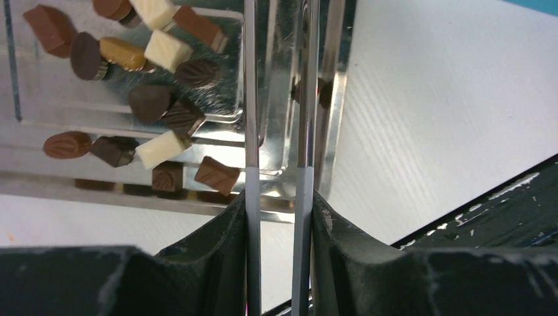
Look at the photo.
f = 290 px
(1) If the chocolate near (51, 24) is nudged a bit to the right in the camera view, does the horizontal gap between it and the cream square near (167, 51) shrink?
Solution: Yes
(2) Which way, rightward or leftward in the camera's view, must the cream square near (167, 51) be slid to knock into the chocolate near (51, 24)?
Solution: Leftward
